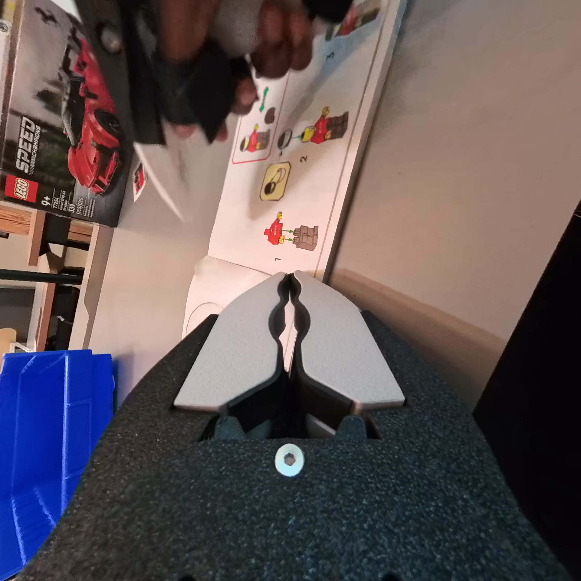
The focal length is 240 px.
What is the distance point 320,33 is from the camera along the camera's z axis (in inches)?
6.00

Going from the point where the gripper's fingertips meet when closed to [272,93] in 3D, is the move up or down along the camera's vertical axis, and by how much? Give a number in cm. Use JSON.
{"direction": "up", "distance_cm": 14.0}

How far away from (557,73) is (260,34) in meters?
0.12

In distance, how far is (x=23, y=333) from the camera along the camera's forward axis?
85.44 inches

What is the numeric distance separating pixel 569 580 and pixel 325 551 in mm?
39

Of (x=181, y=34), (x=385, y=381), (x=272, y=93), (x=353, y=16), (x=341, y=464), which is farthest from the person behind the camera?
(x=272, y=93)

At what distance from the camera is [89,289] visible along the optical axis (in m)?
0.55

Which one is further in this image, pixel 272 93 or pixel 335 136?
pixel 272 93

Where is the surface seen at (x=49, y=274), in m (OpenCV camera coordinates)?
(-1.256, -0.084, 1.270)

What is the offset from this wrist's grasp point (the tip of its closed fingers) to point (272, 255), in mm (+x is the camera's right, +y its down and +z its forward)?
(-12, -15, 21)

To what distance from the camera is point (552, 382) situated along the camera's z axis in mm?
78

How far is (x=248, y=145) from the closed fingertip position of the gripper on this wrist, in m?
0.12

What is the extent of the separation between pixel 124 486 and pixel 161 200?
0.34 meters

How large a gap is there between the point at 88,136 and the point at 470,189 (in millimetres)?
512

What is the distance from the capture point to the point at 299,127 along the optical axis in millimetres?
162

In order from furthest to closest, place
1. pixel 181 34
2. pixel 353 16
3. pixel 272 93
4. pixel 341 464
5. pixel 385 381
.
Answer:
1. pixel 272 93
2. pixel 353 16
3. pixel 181 34
4. pixel 385 381
5. pixel 341 464

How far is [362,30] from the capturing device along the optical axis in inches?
5.34

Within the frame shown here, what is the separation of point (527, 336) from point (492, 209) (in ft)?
0.16

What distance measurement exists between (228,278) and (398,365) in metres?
0.15

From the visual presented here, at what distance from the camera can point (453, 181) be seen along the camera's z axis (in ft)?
0.34

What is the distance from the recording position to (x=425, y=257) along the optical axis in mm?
106

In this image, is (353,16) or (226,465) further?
(353,16)

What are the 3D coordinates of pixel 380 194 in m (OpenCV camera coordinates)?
(0.045, -0.048, 0.123)

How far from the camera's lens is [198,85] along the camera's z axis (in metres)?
0.11

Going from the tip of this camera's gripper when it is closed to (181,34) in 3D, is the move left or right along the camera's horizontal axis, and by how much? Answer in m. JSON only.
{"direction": "left", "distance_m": 0.044}

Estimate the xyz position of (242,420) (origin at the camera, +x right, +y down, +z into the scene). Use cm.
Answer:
(-1.3, 3.6, 6.8)

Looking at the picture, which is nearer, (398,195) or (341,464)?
(341,464)
